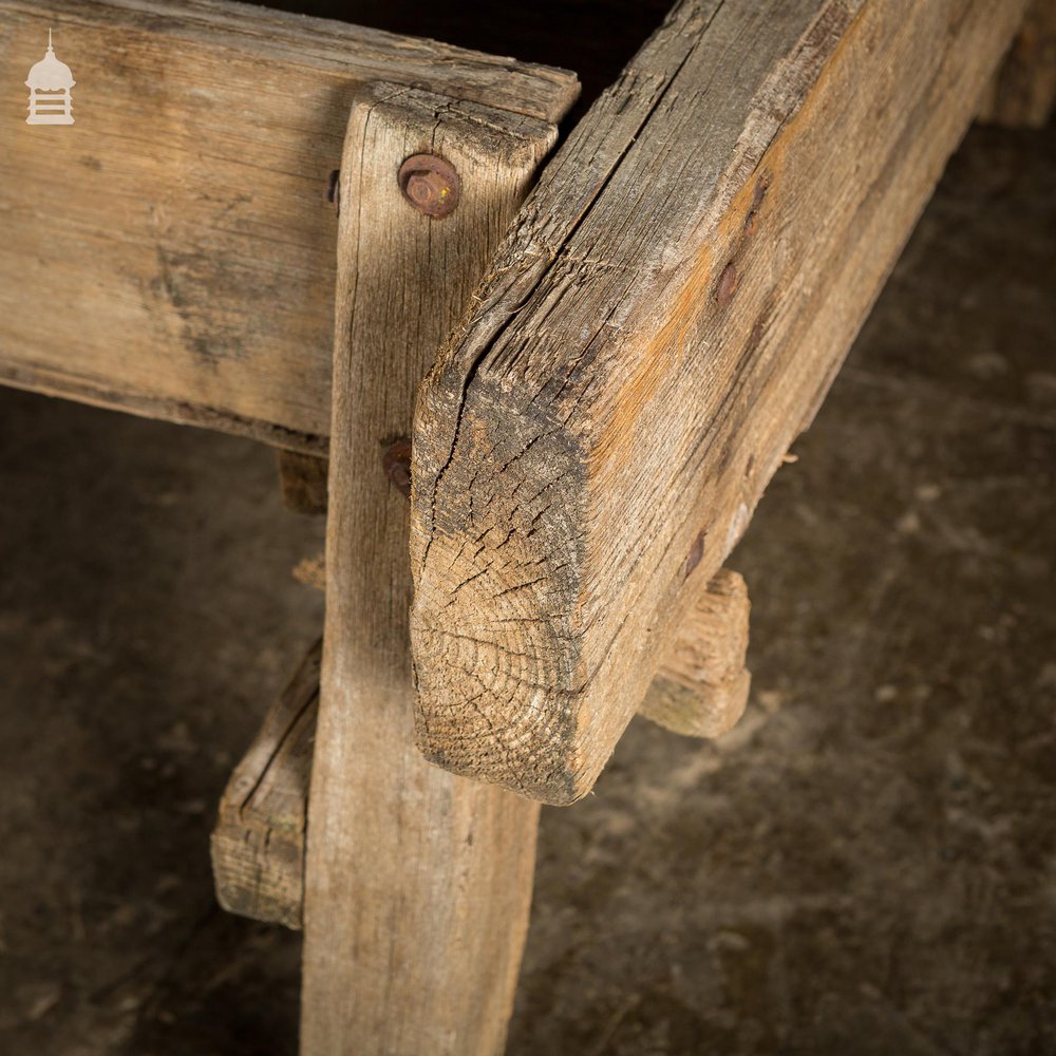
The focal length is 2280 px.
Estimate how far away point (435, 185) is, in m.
0.692
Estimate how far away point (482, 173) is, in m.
0.686
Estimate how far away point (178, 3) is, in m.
0.742
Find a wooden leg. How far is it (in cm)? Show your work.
Pixel: (368, 780)
Edges: (397, 1054), (412, 93)
Apparent span = √((412 - 397)² + (1054 - 93)²) = 961 px
Physical span ≈ 34.0 cm
Depth = focal length × physical span / apparent span = 2280 × 34.0 / 961 = 80.7 cm
